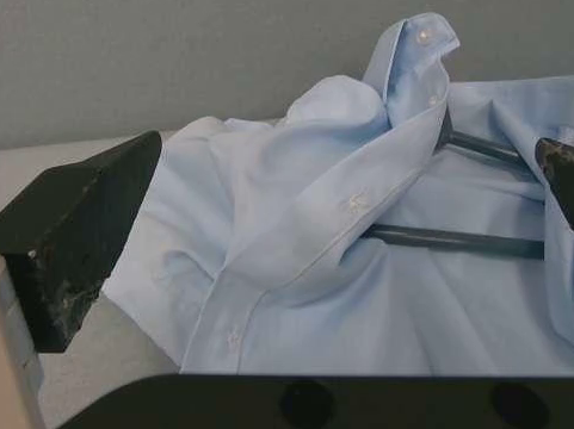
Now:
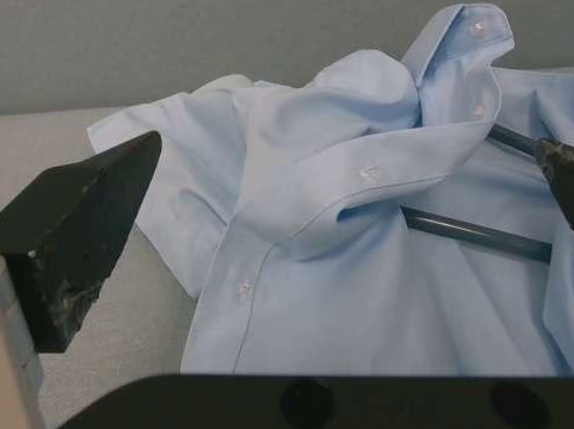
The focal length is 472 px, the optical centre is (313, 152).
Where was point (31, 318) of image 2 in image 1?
on the gripper
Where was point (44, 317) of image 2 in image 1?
on the gripper
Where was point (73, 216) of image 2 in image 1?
on the gripper
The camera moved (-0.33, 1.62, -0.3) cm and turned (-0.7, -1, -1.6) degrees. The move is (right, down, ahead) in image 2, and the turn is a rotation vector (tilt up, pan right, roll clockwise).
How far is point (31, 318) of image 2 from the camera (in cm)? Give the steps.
Same point in image 1: it moves with the camera, so can't triangulate
Depth ≈ 7.6 cm
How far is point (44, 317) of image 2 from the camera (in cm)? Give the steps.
Same point in image 1: it moves with the camera, so can't triangulate
Depth ≈ 7.6 cm
